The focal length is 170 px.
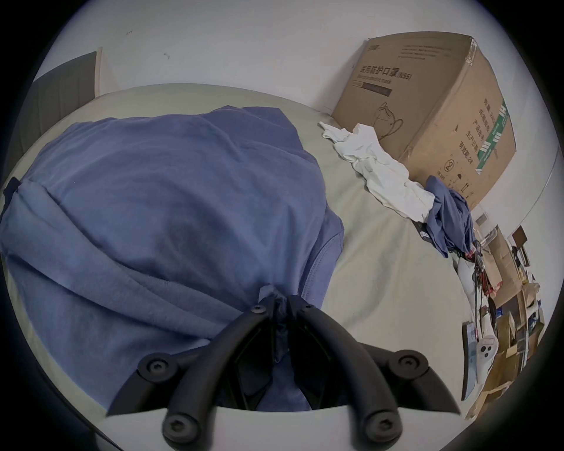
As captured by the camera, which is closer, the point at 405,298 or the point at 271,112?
the point at 405,298

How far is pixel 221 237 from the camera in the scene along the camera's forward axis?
11.6 cm

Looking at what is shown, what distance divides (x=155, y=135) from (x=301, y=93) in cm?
75.8

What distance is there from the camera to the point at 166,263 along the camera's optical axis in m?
0.10

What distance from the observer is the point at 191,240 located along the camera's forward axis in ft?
0.36

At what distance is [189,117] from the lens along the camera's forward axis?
188 mm

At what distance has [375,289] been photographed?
0.14 m

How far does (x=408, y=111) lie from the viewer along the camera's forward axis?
0.872ft

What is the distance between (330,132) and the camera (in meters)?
0.38

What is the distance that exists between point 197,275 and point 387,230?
0.23 meters

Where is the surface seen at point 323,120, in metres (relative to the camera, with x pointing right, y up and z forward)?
(0.156, 0.396, 0.534)

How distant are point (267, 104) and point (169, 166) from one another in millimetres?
451

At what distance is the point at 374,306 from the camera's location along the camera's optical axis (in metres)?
0.12

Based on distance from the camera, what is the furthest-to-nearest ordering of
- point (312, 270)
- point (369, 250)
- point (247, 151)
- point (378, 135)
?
1. point (378, 135)
2. point (247, 151)
3. point (369, 250)
4. point (312, 270)

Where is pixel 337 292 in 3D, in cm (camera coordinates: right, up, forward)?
(4.4, -5.3, 12.3)

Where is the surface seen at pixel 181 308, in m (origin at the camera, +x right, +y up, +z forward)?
(-0.064, -0.052, 0.086)

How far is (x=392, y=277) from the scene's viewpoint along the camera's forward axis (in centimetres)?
15.1

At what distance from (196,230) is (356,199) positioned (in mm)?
203

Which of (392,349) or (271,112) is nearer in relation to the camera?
(392,349)

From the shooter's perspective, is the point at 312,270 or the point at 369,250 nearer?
the point at 312,270

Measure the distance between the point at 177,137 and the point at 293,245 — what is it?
0.20 meters

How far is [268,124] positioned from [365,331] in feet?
0.97

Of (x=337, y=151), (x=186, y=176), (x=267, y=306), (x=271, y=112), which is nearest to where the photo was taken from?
(x=267, y=306)
